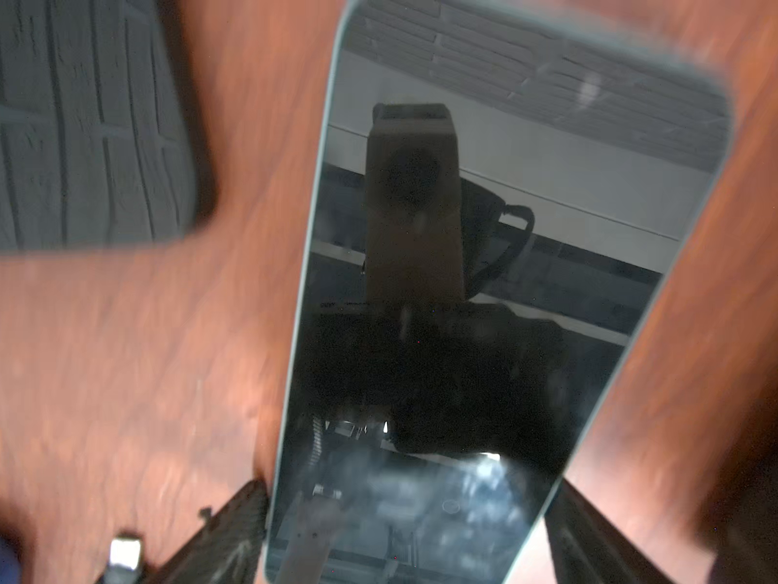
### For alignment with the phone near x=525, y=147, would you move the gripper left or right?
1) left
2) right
2) right

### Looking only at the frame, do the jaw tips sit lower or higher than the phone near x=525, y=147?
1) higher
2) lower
2) lower

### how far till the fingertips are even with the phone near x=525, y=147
5 millimetres.

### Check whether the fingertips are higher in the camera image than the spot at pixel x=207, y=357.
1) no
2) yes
1) no

